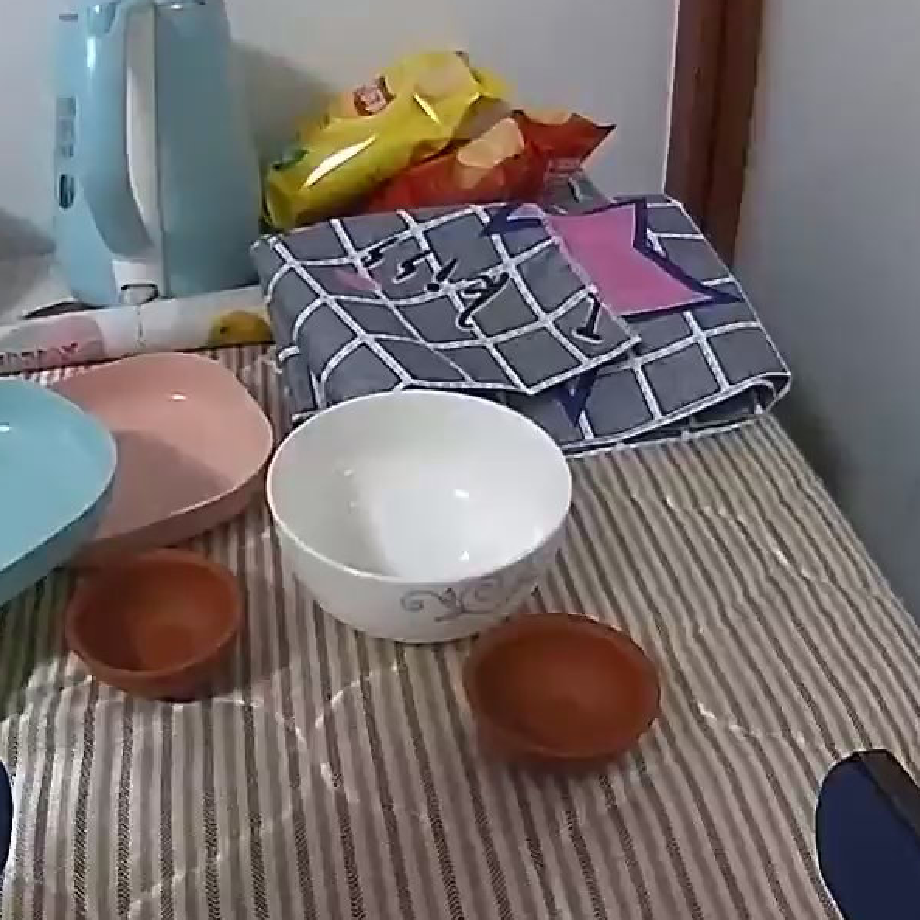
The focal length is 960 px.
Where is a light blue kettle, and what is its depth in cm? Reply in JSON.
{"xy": [157, 160], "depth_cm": 53.8}
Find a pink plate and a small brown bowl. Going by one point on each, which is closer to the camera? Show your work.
Pink plate: pixel (191, 433), depth ≈ 49.7 cm
Small brown bowl: pixel (562, 692), depth ≈ 35.7 cm
Compare the depths: 35.7 < 49.7
Closer to the camera: small brown bowl
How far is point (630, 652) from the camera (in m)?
0.350
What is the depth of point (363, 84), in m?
0.687
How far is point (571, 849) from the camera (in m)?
0.312
